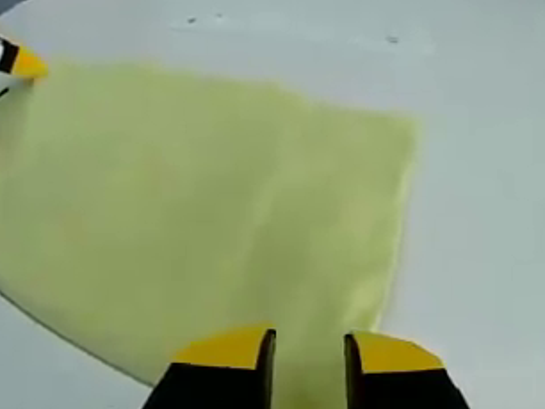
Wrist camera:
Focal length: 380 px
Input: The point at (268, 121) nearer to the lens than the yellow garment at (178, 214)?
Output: Nope.
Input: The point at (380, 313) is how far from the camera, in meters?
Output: Approximately 0.163 m.
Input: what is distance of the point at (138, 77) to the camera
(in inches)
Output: Approximately 11.7 in.
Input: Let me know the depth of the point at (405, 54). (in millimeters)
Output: Approximately 333 mm.
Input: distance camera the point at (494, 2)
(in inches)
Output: Approximately 19.3 in.
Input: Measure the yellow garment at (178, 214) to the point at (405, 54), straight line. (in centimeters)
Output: Approximately 27.5 cm.
